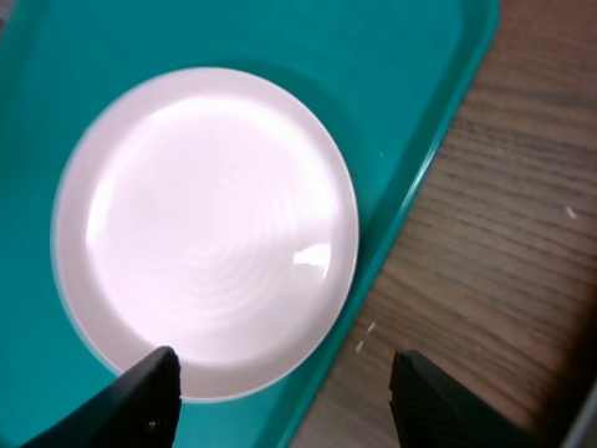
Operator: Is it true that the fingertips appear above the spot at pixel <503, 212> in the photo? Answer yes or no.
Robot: no
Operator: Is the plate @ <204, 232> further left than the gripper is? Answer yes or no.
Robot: yes
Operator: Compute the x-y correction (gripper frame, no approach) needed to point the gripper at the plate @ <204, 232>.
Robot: left: 5.0 centimetres; down: 3.6 centimetres
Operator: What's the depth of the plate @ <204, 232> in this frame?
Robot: roughly 24.6 centimetres
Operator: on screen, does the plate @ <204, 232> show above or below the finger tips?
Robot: above
